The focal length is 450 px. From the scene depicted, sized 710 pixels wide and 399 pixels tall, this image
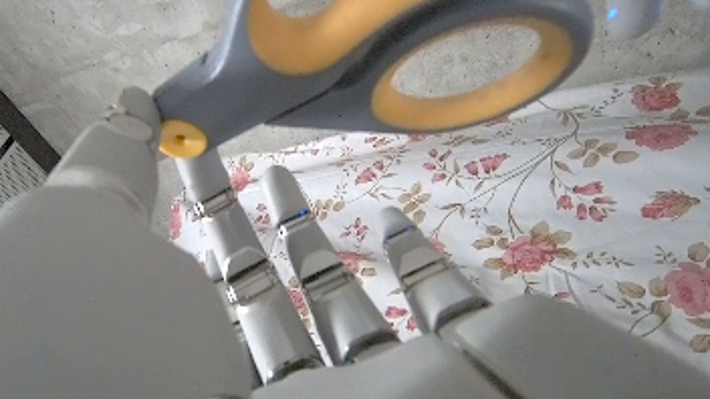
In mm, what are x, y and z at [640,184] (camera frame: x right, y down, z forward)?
(343, -10, 696)

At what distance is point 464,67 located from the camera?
945 millimetres

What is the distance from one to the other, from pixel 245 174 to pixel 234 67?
0.911m

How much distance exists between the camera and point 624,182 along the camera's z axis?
2.307 feet

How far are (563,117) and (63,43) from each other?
107.9 centimetres

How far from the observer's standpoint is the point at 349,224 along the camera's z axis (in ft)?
2.621

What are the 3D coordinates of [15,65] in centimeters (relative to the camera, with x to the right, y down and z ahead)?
(-93.1, -35.4, 108.9)

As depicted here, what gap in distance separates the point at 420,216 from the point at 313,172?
0.244 m

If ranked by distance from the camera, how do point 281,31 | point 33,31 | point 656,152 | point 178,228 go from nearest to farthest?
point 281,31 < point 656,152 < point 178,228 < point 33,31

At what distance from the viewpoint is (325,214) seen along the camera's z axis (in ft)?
2.726

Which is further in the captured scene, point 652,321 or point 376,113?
point 652,321

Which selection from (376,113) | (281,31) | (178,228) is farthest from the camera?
(178,228)

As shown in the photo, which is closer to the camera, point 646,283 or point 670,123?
point 646,283

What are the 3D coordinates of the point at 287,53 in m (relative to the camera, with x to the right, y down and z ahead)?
(-0.017, -0.031, 0.108)

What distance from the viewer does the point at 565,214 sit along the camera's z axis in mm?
700

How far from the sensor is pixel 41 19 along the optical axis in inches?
38.68

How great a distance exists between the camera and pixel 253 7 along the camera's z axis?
0.324ft

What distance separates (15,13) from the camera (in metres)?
0.977

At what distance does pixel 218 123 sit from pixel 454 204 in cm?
66.3

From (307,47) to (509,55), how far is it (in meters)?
0.874

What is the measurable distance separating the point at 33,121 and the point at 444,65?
1193mm

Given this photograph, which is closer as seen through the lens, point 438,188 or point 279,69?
point 279,69

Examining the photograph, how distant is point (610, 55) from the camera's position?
90.4cm
